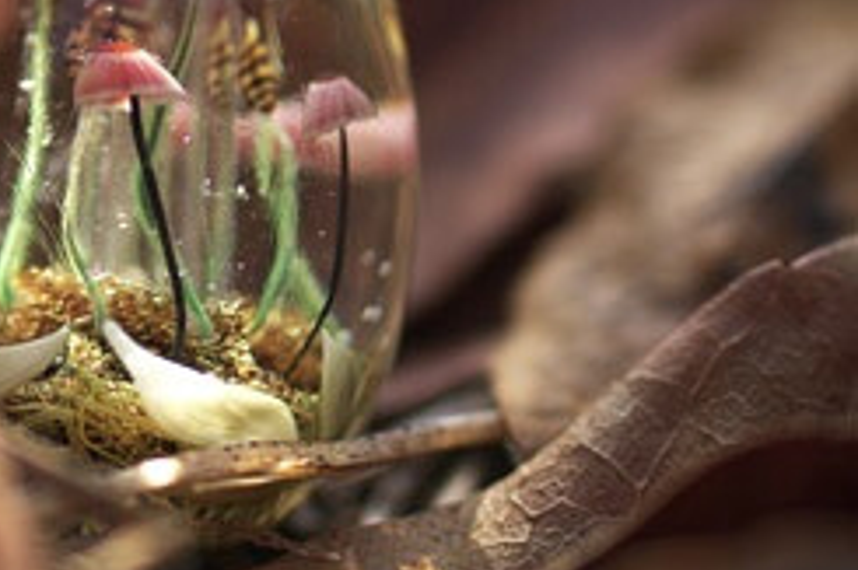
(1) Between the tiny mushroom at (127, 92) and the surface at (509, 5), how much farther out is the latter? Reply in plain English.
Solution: The depth of the surface at (509, 5) minus the depth of the tiny mushroom at (127, 92) comes out to 2.8 inches.
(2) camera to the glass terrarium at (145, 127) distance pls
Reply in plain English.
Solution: In this image, the depth of the glass terrarium at (145, 127) is roughly 7.3 inches.
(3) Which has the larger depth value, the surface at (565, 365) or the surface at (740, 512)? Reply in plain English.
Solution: Between the surface at (565, 365) and the surface at (740, 512), the greater distance from the camera belongs to the surface at (565, 365).
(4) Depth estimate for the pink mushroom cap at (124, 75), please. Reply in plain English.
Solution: The distance from the camera to the pink mushroom cap at (124, 75) is 7.2 inches.
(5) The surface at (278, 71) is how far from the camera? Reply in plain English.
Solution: From the viewpoint of this photo, the surface at (278, 71) is 7.5 inches away.
